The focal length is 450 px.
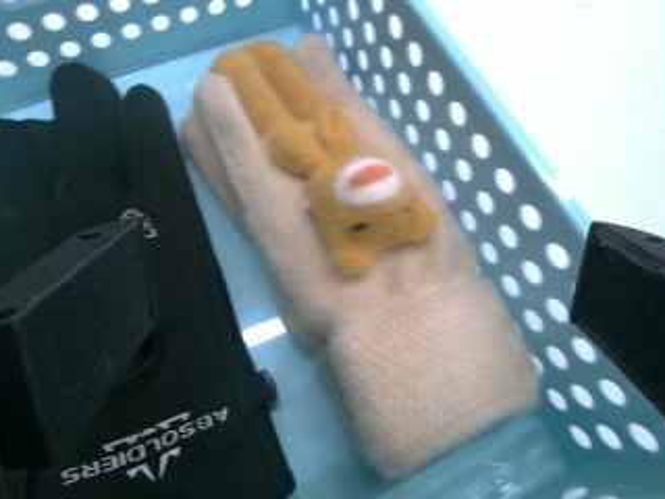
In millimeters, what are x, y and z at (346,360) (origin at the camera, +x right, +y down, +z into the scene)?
(5, 38, 153)

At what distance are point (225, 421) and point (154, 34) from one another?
19.0 centimetres

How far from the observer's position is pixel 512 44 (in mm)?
268

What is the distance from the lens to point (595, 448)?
6.29 inches

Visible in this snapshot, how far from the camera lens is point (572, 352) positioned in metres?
0.152

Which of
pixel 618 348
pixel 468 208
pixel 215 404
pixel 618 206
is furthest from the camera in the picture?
pixel 618 206

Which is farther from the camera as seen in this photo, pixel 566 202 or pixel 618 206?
pixel 618 206

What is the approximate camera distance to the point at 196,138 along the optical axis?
8.20 inches

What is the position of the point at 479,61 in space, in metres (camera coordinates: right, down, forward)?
(0.085, -0.109, 0.261)

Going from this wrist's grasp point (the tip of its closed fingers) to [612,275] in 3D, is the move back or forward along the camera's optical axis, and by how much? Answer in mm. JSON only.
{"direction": "back", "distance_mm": 29}

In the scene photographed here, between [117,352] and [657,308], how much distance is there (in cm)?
9.4

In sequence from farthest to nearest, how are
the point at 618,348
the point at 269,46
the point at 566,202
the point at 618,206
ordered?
the point at 618,206
the point at 269,46
the point at 566,202
the point at 618,348

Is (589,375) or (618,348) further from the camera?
(589,375)

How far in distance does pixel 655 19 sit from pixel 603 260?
0.296 meters

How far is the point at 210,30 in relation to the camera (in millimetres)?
237

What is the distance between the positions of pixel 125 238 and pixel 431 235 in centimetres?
10.9

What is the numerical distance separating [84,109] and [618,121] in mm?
275

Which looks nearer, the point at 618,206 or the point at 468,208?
the point at 468,208

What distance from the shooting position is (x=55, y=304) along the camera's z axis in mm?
66

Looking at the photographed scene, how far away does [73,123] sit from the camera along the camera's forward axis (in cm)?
18.6

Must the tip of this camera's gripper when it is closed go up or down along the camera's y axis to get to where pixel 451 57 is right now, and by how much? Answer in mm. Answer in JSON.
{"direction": "up", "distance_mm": 68}

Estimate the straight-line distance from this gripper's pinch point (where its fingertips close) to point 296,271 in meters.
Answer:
0.061

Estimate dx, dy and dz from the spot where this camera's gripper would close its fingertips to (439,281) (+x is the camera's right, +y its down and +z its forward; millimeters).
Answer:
(28, 10, 51)

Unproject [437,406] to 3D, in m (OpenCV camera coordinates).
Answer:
(0.034, 0.052, 0.147)

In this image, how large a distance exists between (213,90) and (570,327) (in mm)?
171

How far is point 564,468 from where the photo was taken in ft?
0.575

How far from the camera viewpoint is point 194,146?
0.210 m
